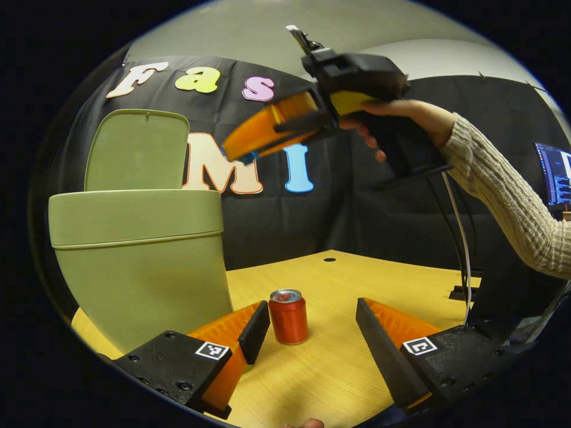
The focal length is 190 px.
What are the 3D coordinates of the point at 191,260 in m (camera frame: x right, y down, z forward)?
(-0.093, 0.050, 0.165)

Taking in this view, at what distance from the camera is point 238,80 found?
0.763 meters

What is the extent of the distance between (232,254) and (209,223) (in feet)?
2.076

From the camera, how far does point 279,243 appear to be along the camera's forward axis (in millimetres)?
888

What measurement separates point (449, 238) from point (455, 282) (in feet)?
1.261

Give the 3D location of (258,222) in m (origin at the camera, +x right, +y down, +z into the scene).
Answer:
(-0.120, 0.040, 0.831)

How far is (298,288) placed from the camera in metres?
0.553

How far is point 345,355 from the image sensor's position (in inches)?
8.40

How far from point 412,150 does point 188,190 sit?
0.208m

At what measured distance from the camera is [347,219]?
1.122 metres

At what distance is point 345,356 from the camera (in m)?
0.208

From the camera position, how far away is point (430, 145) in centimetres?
12.8

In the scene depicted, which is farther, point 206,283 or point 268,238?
point 268,238

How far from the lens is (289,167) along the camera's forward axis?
3.011 ft

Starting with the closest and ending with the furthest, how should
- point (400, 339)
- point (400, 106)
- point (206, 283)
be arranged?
1. point (400, 339)
2. point (400, 106)
3. point (206, 283)

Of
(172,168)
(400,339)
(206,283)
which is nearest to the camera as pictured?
(400,339)

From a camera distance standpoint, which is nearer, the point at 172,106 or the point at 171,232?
the point at 171,232

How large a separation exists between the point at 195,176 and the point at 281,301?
0.631m

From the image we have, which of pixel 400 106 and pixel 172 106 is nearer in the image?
pixel 400 106

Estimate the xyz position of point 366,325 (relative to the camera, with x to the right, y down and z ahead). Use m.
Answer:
(0.054, 0.089, 0.103)

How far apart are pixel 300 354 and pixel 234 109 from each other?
3.344 ft

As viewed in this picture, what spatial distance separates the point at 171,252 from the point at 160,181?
0.718ft

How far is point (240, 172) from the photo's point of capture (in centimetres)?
77.9
